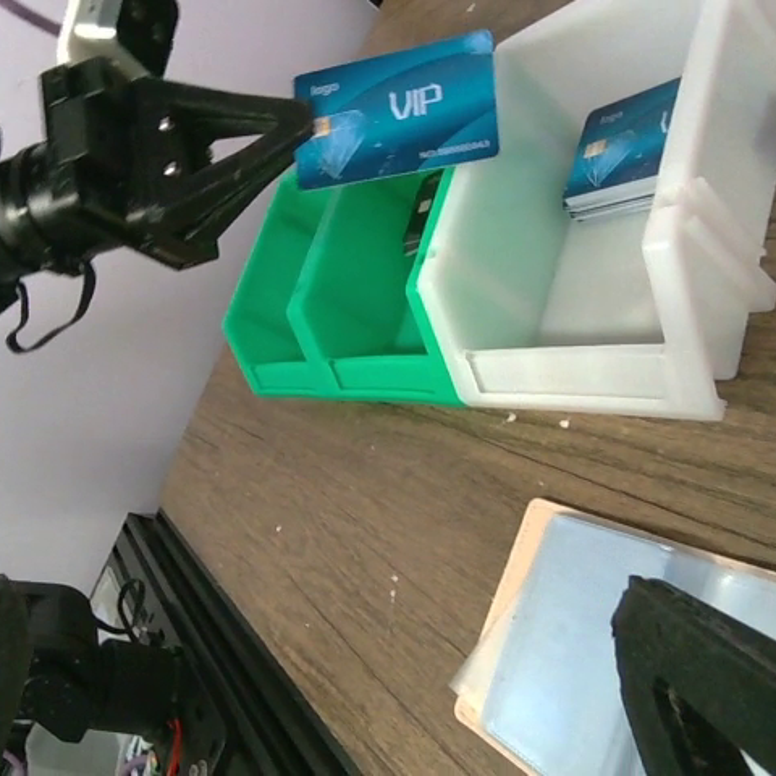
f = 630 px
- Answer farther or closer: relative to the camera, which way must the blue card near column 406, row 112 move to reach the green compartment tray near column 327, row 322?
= farther
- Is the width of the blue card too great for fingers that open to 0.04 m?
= Yes
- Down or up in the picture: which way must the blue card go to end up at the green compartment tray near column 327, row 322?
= down
